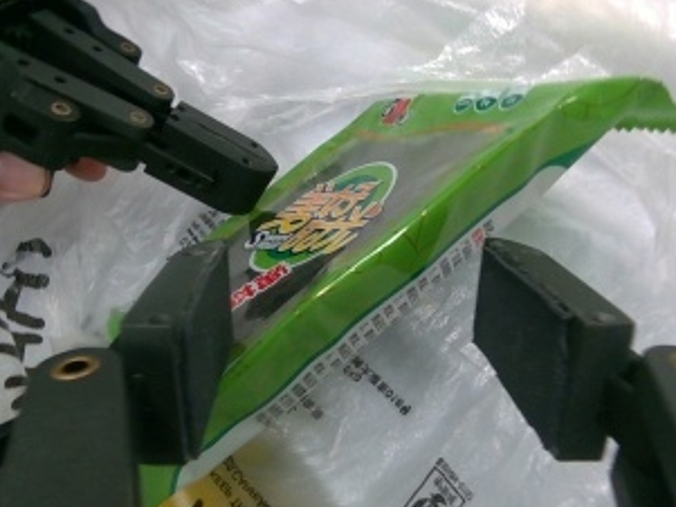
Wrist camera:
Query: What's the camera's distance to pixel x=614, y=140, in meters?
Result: 0.172 meters.
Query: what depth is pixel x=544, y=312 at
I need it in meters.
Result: 0.077 meters.
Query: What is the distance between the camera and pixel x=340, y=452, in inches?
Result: 5.7 inches.
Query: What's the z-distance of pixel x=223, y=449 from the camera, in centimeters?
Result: 10.4 centimeters.
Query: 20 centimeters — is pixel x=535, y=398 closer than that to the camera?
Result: Yep.
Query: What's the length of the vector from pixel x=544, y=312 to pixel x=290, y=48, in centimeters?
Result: 23.0 centimeters.
